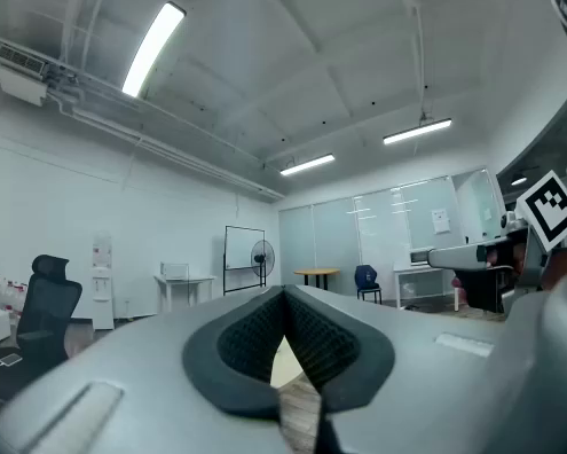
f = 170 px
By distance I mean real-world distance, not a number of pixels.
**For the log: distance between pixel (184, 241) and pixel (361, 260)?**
3.52 meters

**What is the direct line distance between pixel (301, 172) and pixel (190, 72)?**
3.57 meters

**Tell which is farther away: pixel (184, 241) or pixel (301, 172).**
pixel (301, 172)

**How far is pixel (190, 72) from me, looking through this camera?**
1.76 meters

